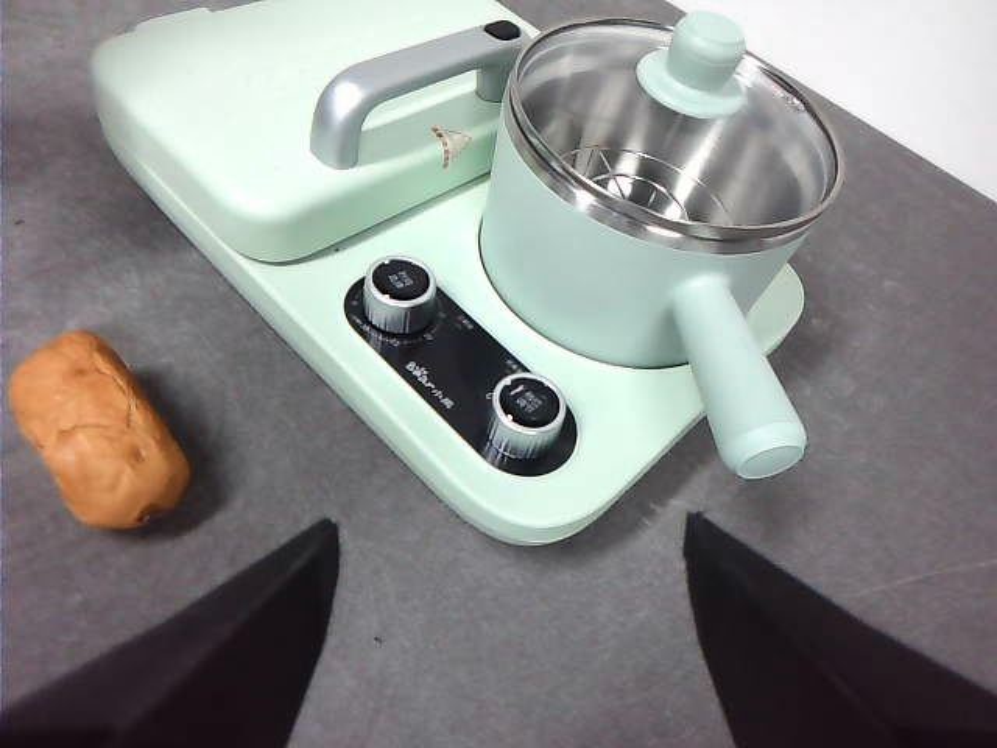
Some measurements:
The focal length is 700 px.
- If the image were rotated 180 degrees in its own plane, which side of the steel handle would the orange-brown potato be on, right or left?
- Right.
- After rotating the image 360 degrees, does the steel handle appear to the left of the orange-brown potato?
- No.
- Suppose the picture is drawn on a screen starting at its top row. Which shows up first, the orange-brown potato or the steel handle?
- The steel handle.
